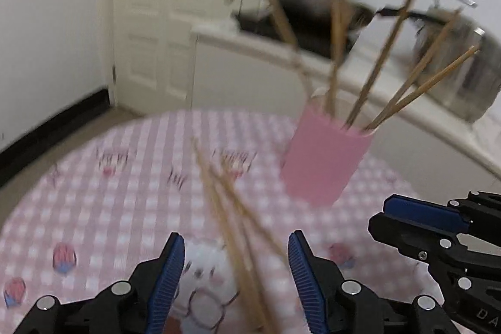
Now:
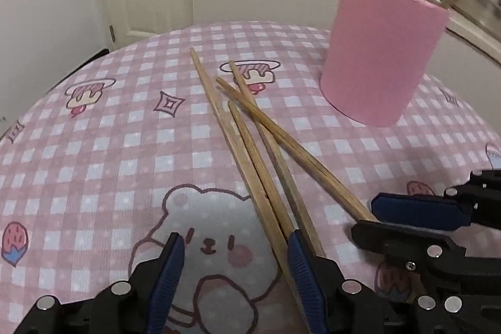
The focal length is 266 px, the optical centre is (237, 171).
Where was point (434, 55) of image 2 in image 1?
[390, 137]
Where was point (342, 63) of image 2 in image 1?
[295, 163]
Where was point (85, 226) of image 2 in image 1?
[121, 254]
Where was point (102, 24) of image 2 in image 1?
[106, 64]
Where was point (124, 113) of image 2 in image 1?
[145, 180]
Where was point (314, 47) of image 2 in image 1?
[282, 139]
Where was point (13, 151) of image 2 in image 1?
[56, 192]
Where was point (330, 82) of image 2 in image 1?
[287, 174]
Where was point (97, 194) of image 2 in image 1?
[128, 235]
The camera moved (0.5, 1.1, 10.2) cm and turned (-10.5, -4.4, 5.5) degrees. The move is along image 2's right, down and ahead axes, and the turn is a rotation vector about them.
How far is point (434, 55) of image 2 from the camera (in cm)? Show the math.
Match in image 1: (390, 137)
Lens distortion: too large to triangulate
Estimated depth ≈ 31.5 cm
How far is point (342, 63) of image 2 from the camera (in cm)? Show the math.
Match in image 1: (295, 163)
Lens distortion: too large to triangulate
Estimated depth ≈ 17.2 cm
